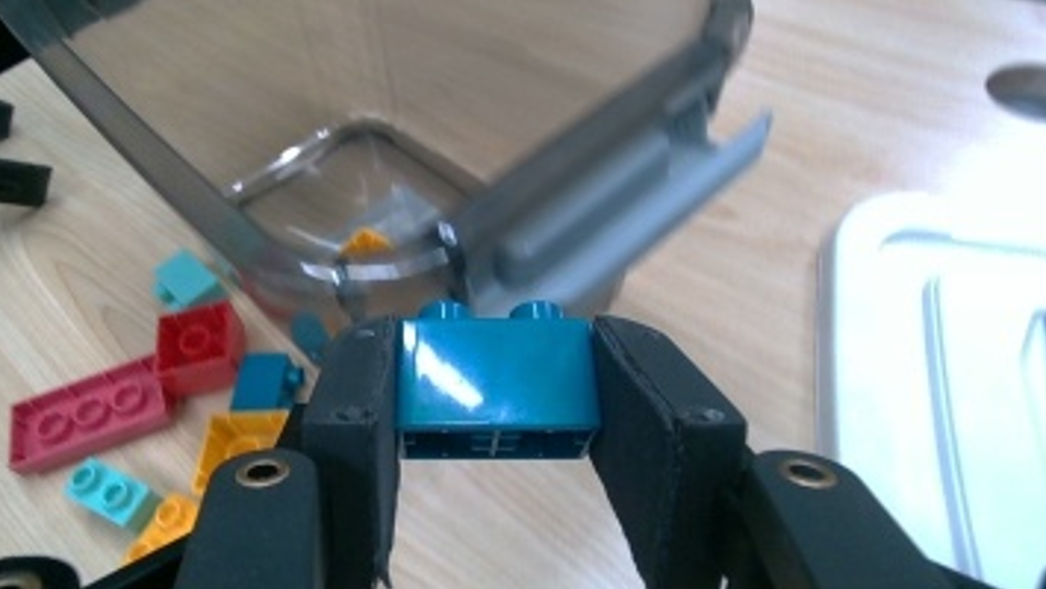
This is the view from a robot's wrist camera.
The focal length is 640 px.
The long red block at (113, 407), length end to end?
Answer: 6.3 cm
